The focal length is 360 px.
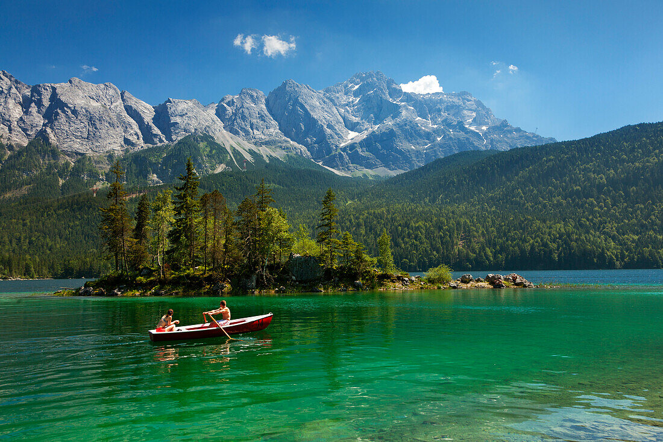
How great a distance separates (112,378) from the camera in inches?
627

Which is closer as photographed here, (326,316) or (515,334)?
(515,334)

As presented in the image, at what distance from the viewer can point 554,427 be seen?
1034cm

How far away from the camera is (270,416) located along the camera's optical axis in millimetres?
11375

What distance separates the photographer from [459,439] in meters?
9.65

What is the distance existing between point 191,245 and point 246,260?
11.5 m

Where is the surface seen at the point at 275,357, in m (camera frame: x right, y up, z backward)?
(-3.03, -7.44, -19.72)

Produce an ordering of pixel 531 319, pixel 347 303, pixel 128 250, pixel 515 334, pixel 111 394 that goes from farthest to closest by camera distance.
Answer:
pixel 128 250, pixel 347 303, pixel 531 319, pixel 515 334, pixel 111 394

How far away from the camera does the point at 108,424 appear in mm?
10805

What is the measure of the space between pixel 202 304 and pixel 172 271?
98.0 ft

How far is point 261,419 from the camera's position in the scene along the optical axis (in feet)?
36.3

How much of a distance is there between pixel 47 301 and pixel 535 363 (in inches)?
2707

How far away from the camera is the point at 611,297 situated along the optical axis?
5591cm

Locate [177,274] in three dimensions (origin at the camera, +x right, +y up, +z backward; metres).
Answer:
(-31.41, -10.94, -73.94)

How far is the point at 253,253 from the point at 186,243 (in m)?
13.7

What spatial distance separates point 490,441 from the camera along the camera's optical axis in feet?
31.2

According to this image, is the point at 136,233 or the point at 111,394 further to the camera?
the point at 136,233

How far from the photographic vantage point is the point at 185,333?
24859mm

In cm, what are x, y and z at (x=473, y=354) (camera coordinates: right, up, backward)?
(800, -751, -2044)

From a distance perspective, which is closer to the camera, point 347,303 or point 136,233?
point 347,303

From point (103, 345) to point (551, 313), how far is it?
133 ft

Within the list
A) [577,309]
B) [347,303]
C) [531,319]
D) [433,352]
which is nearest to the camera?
[433,352]

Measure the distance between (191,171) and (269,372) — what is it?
6739 cm
